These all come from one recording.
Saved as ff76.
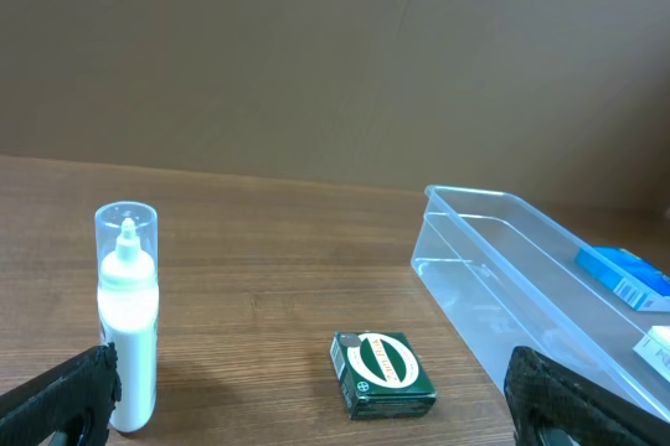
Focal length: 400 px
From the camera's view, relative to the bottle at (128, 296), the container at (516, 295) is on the right.
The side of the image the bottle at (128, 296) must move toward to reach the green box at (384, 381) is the right.
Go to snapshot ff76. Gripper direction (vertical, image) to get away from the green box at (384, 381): up.
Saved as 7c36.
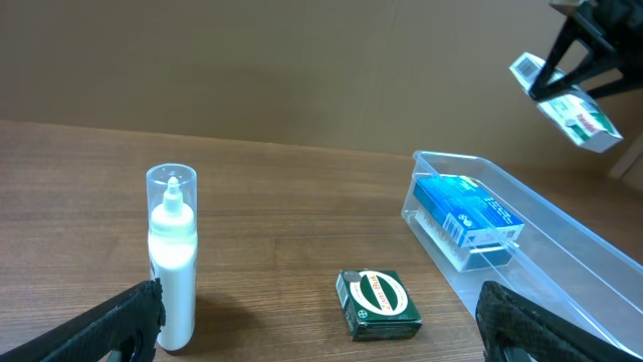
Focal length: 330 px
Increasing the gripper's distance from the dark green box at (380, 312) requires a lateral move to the left.
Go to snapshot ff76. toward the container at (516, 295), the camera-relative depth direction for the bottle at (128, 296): farther
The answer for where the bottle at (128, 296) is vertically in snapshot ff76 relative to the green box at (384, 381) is up.
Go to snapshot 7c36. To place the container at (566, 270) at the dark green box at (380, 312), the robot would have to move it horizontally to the left in the image.
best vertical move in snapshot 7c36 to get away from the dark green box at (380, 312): up
